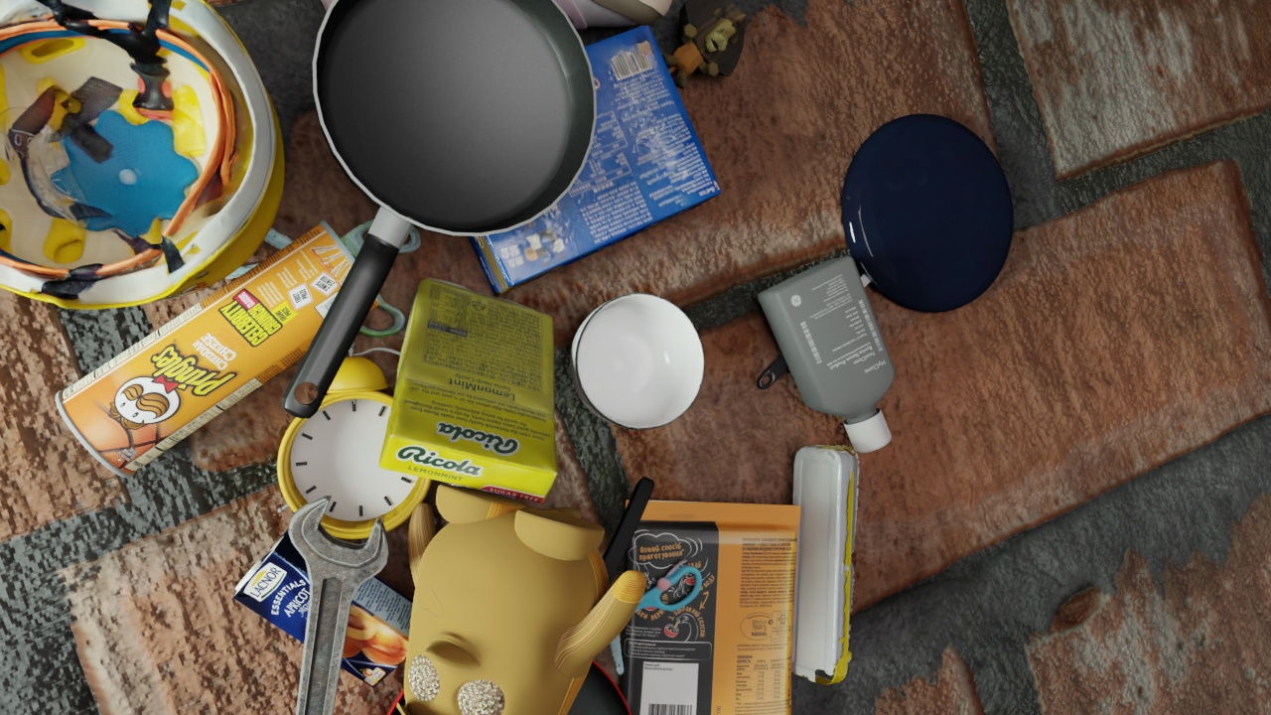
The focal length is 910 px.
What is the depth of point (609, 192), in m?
0.726
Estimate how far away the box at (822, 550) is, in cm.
82.5
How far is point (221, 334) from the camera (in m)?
0.623
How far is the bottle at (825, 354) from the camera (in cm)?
83.7
